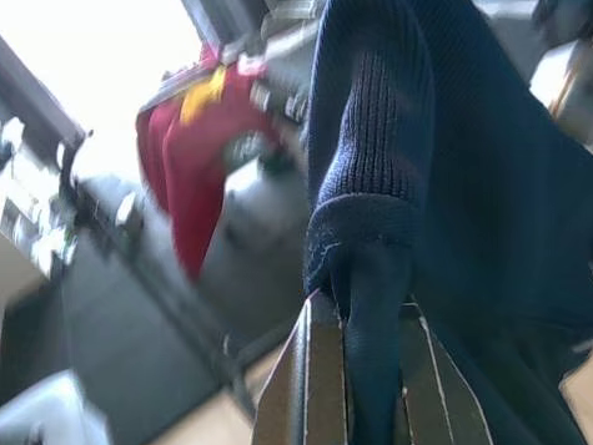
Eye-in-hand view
### Is the separation between the surface at (x=475, y=438) and the camera under 2 inches?
a) No
b) Yes
a)

### Is the surface at (x=584, y=352) nearer the camera than the surface at (x=478, y=26), or is it the reverse?
a) the surface at (x=478, y=26)
b) the surface at (x=584, y=352)
a)

### Please tell me whether the surface at (x=492, y=192) or the surface at (x=303, y=335) is farther from the camera.
a) the surface at (x=492, y=192)
b) the surface at (x=303, y=335)
a)

